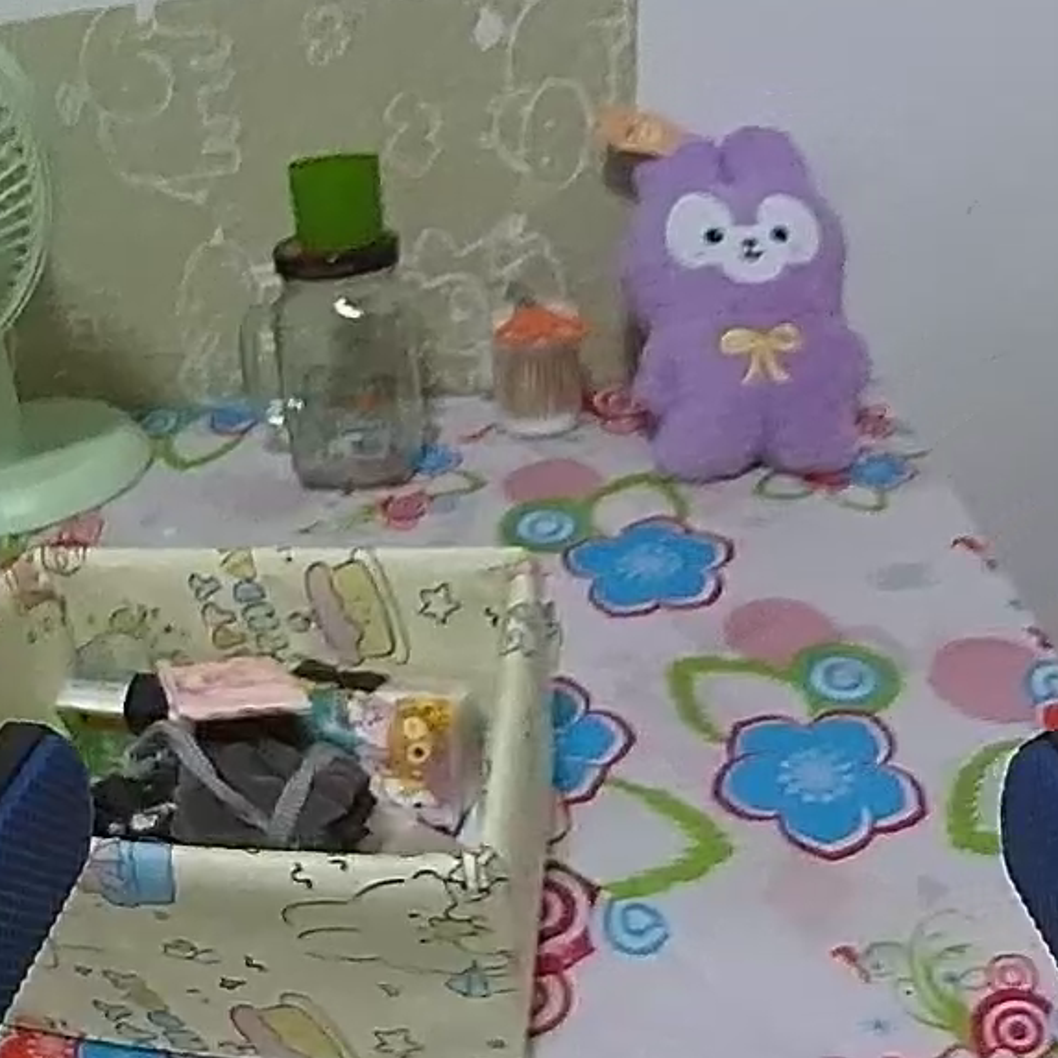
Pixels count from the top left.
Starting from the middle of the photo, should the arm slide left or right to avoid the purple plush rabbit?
left
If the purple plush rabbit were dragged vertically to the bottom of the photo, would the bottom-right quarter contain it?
yes
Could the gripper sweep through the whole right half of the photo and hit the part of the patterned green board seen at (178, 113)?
no
